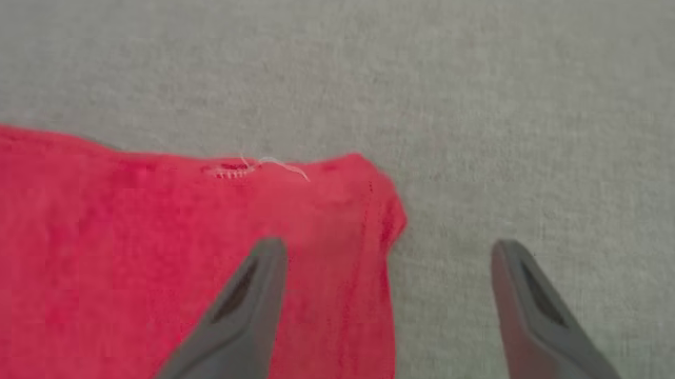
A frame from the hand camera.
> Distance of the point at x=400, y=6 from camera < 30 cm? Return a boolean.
true
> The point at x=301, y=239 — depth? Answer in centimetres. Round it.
approximately 18 cm
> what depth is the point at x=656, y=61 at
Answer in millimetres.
approximately 224 mm
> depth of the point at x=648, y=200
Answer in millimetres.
approximately 190 mm
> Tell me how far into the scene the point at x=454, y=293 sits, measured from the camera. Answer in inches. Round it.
approximately 7 in
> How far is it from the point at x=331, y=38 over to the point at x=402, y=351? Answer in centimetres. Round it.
approximately 14 cm
